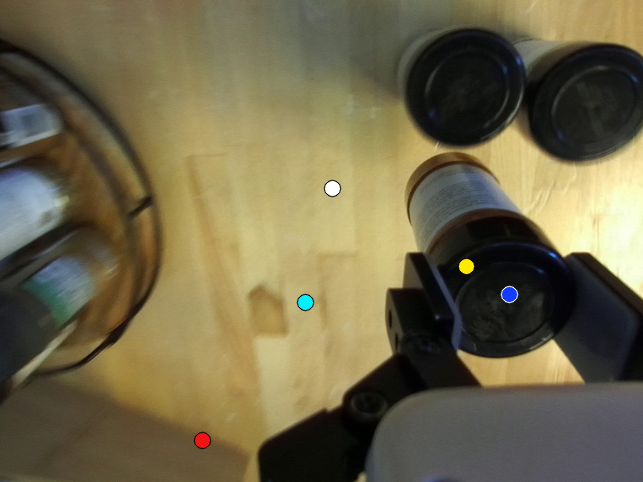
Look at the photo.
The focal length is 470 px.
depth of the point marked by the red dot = 16.6 inches.
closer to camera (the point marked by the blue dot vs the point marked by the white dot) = The point marked by the blue dot.
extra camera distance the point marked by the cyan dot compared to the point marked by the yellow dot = 7.9 inches.
